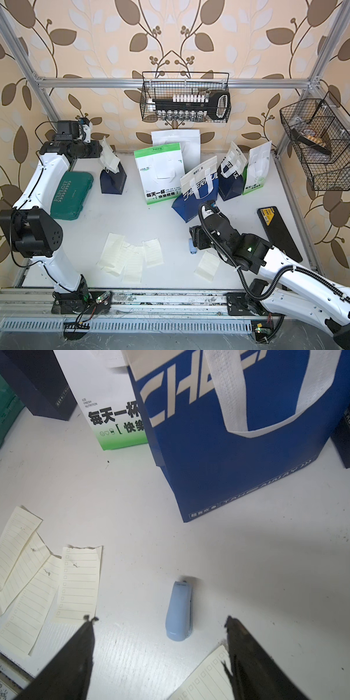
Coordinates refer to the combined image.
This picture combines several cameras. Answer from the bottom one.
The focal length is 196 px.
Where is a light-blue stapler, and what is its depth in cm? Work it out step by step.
Location: (179, 610)
Edges: (167, 611), (192, 611)
Span in the image = 192 - 167 = 25 px
True span ≈ 2.9 cm
Depth = focal length * true span / span in the image = 196 * 2.9 / 25 = 22.7 cm
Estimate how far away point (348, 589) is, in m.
0.216
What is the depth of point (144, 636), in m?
0.257
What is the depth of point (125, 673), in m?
0.249
